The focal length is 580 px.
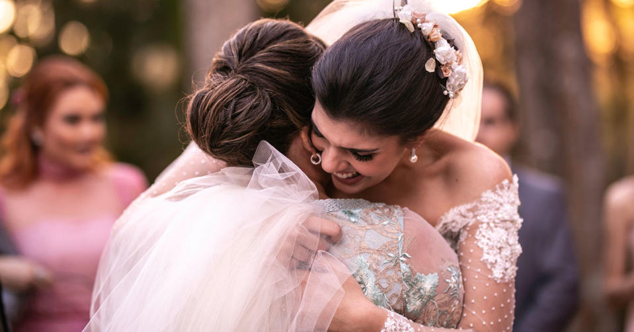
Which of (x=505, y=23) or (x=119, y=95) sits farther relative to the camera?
(x=505, y=23)

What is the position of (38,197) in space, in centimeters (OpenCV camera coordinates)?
(-204, 23, 426)

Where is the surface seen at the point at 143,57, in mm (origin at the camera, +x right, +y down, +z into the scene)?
(-3064, -1905, 10258)

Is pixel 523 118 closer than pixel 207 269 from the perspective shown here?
No

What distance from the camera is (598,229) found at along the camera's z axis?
20.8ft

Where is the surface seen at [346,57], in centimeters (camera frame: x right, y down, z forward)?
(10, -35, 191)

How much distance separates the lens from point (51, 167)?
4.34 meters

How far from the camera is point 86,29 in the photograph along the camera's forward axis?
32.0 ft

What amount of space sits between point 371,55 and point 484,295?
37.6 inches

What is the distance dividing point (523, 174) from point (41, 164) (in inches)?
141

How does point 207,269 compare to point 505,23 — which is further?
point 505,23

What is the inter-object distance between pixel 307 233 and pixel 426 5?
1.04 m

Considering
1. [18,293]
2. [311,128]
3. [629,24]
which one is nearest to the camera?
[311,128]

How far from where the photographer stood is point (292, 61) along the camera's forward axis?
2.16 metres

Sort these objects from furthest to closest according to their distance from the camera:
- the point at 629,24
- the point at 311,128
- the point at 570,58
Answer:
the point at 629,24, the point at 570,58, the point at 311,128

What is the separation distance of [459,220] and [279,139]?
2.54 ft

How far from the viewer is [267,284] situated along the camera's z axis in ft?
5.68

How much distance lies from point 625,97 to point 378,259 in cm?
1512

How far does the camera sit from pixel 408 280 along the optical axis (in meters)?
1.85

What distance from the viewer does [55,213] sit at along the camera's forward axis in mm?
4203

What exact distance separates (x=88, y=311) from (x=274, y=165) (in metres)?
2.60

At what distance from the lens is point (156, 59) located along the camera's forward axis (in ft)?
34.0

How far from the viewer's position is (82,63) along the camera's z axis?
31.9ft
